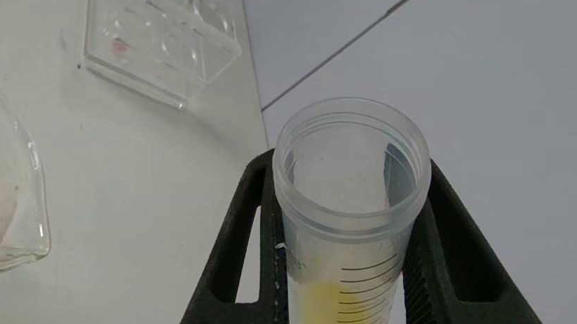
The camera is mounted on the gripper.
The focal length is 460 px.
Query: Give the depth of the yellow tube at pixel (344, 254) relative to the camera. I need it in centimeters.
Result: Roughly 9.9 centimeters
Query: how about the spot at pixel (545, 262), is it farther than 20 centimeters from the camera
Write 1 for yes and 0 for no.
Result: 1
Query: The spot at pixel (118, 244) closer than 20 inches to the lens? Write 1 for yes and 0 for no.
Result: 1
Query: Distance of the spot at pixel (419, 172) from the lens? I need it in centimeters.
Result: Roughly 10.3 centimeters
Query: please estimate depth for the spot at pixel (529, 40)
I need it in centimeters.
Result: Roughly 28.4 centimeters
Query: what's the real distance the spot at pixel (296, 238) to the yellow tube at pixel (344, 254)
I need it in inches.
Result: Roughly 0.5 inches
